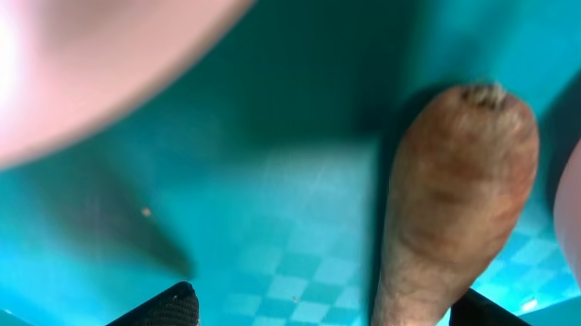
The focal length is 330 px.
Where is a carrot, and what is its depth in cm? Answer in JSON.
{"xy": [462, 174], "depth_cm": 5.5}
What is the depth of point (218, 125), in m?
0.073
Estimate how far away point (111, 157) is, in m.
0.075
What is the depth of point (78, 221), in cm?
8.6
